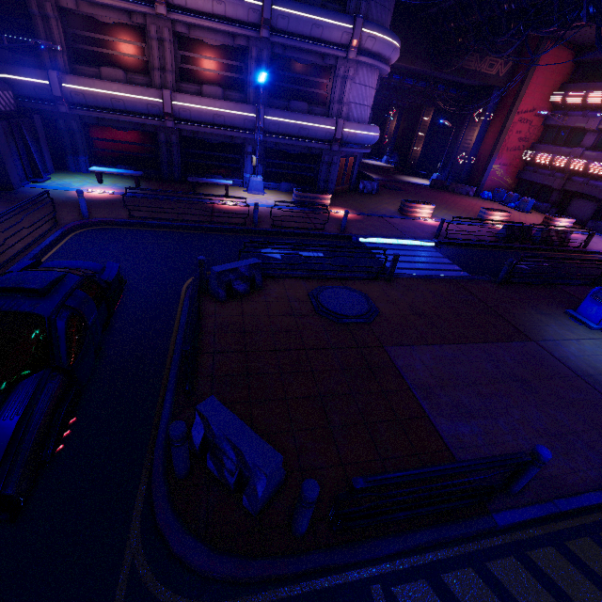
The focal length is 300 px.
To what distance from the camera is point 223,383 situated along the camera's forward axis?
19.7ft

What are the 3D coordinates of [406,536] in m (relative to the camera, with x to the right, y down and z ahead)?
(1.47, 3.28, 4.19)

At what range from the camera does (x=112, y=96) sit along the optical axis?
1543 cm

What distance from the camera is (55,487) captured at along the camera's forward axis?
14.0 feet

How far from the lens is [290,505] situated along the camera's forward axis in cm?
431

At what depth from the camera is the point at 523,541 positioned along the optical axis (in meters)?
4.53

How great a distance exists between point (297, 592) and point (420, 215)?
66.5 feet

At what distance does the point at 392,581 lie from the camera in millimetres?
3908

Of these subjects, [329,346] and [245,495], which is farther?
[329,346]

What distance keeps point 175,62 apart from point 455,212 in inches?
814

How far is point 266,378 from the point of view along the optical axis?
6.26 m

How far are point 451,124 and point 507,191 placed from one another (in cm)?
993

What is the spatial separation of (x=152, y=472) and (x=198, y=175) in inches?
736

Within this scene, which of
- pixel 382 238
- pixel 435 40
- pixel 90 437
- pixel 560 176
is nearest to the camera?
pixel 90 437

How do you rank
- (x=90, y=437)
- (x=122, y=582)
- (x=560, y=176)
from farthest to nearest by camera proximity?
(x=560, y=176) > (x=90, y=437) > (x=122, y=582)

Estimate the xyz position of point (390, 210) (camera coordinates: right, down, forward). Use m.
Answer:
(6.13, -6.19, 20.53)

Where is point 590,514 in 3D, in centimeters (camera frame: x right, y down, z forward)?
(482, 356, 501)

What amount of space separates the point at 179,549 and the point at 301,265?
9.13m

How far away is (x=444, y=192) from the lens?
3038 cm

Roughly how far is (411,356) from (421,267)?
265 inches

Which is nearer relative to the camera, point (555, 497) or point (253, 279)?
point (555, 497)

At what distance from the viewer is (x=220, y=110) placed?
55.0 feet

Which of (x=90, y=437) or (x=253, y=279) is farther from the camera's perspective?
(x=253, y=279)
